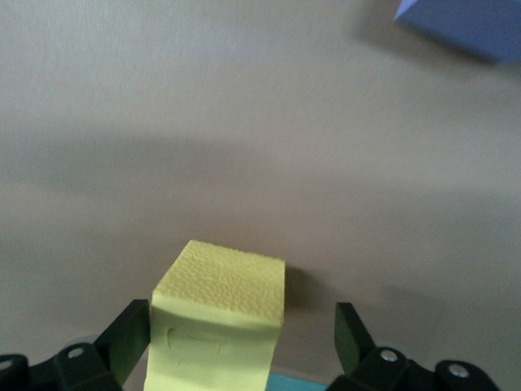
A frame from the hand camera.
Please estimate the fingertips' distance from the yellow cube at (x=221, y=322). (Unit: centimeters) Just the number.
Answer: 2.9
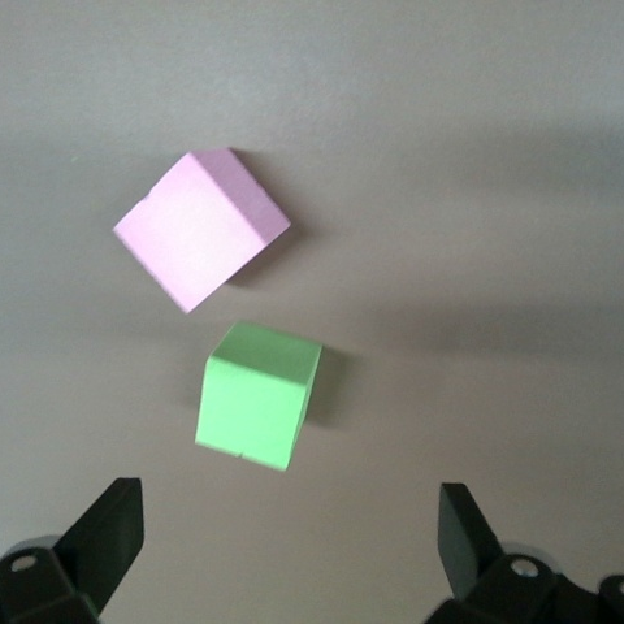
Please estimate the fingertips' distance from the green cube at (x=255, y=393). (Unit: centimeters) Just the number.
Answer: 12.9
